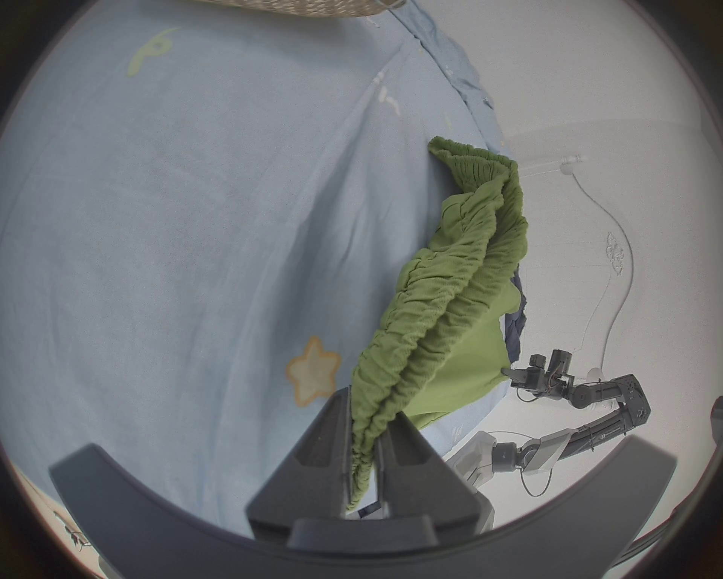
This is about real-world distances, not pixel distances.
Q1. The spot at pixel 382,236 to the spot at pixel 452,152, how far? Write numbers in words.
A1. Fifteen centimetres

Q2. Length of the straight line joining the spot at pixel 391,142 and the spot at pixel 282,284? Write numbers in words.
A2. Fifteen centimetres

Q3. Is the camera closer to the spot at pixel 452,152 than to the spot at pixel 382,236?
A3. No

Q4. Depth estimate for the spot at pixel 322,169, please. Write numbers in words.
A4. Ten centimetres

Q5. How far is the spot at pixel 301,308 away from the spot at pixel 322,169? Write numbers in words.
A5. Eight centimetres

